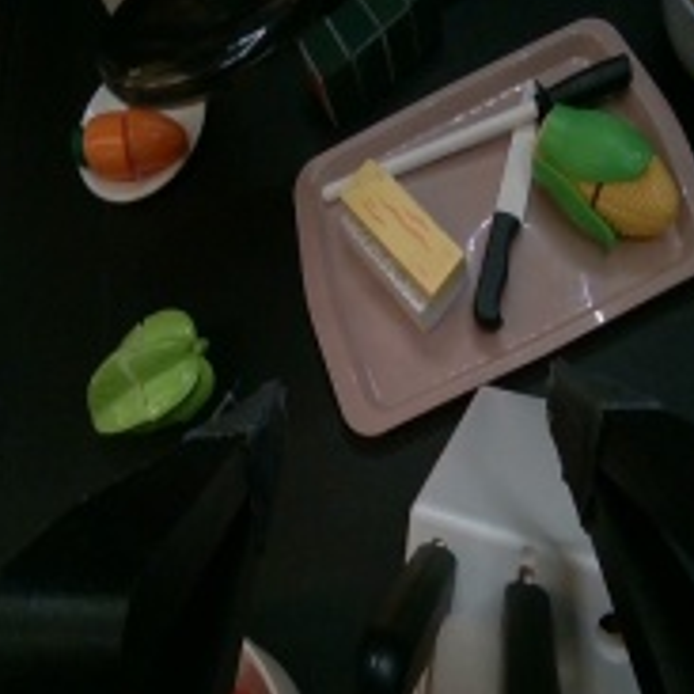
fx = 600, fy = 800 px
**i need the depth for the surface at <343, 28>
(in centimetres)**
approx. 37 centimetres

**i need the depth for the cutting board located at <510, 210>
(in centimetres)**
approx. 33 centimetres

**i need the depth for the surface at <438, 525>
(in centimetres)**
approx. 17 centimetres

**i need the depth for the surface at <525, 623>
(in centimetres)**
approx. 14 centimetres

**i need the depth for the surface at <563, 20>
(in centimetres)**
approx. 38 centimetres

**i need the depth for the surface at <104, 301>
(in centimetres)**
approx. 40 centimetres

